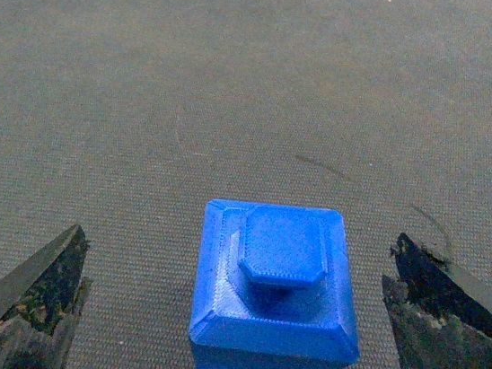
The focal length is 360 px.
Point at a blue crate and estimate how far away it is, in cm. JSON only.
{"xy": [273, 306], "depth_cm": 8.5}
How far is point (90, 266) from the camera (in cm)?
18.2
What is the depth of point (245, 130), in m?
0.246
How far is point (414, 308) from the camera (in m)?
0.087
